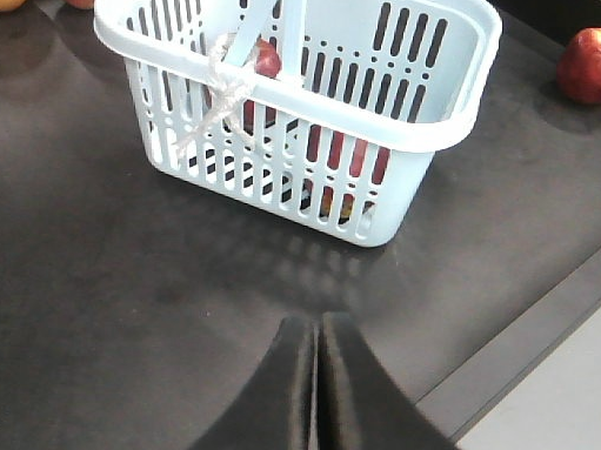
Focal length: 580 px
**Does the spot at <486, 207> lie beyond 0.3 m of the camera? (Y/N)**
Y

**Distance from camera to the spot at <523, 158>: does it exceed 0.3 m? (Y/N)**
Y

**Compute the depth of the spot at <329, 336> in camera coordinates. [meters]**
Somewhere near 0.104 m.

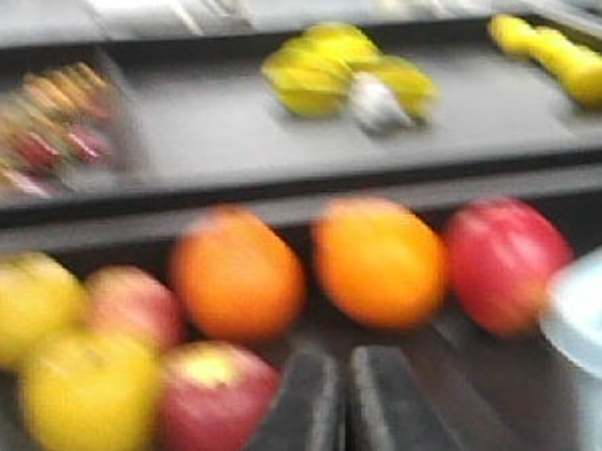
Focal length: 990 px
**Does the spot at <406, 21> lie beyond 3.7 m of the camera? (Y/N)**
N

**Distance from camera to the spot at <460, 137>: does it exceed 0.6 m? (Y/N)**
Y

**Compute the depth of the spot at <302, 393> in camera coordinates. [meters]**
Somewhere near 0.104 m.

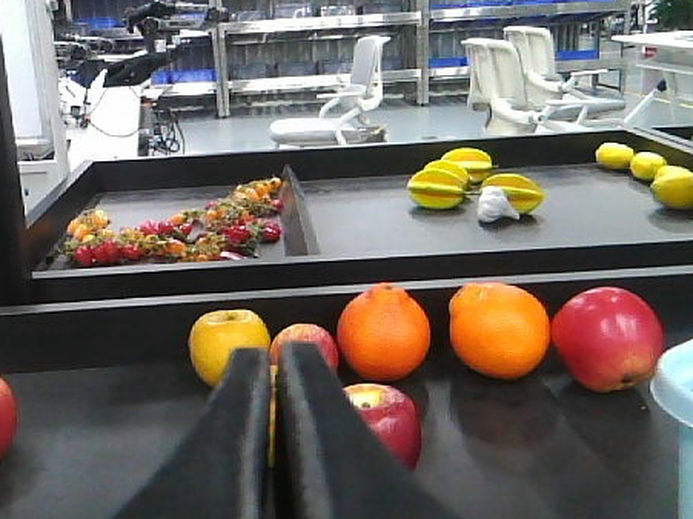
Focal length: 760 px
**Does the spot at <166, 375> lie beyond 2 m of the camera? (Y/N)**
N

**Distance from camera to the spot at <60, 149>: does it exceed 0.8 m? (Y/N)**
Y

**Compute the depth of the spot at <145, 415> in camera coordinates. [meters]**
Somewhere near 0.708 m.

